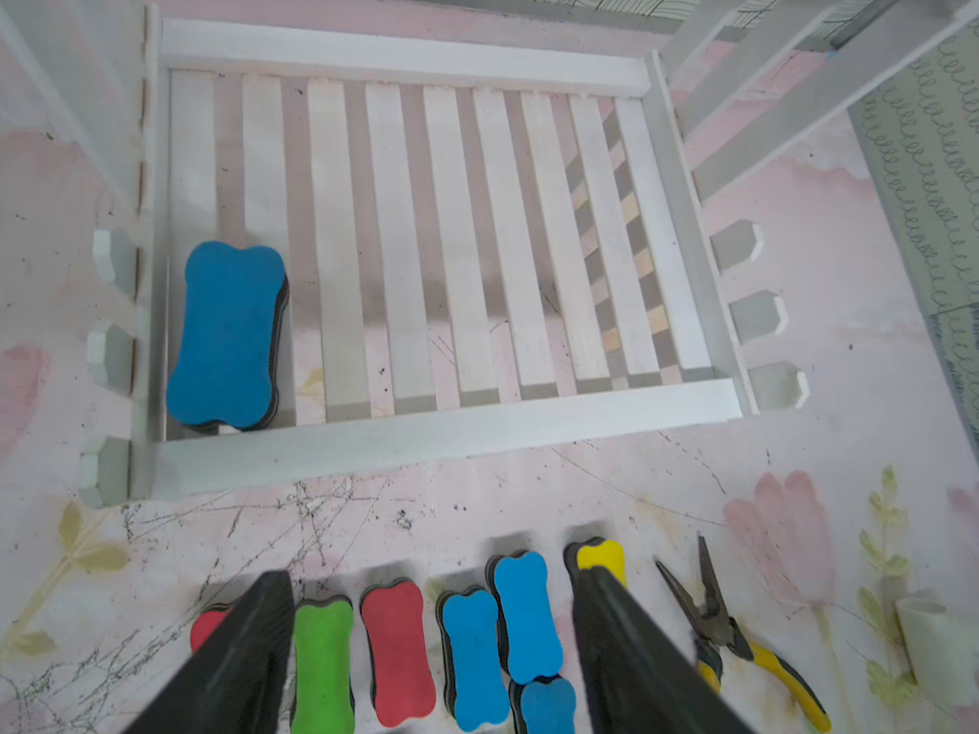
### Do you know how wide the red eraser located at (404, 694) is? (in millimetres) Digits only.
34

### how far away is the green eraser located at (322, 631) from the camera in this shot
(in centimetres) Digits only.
27.8

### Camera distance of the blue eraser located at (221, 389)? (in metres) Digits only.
0.176

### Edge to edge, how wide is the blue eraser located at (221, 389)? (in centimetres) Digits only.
3.6

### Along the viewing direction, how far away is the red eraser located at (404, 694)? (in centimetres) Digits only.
28.1

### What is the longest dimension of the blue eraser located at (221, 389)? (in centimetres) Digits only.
6.8

